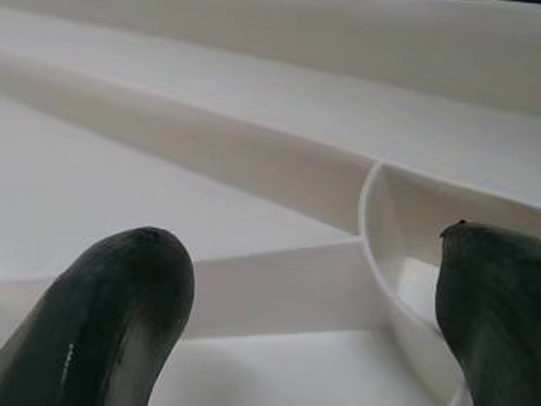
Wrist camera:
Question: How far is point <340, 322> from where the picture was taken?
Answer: Approximately 13.2cm.

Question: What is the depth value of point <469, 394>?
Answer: Point <469, 394> sits about 9.6cm away.

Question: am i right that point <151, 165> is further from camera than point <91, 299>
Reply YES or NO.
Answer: YES.

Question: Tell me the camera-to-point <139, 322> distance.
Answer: The depth is 7.7cm.

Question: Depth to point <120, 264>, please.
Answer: Approximately 8.0cm.

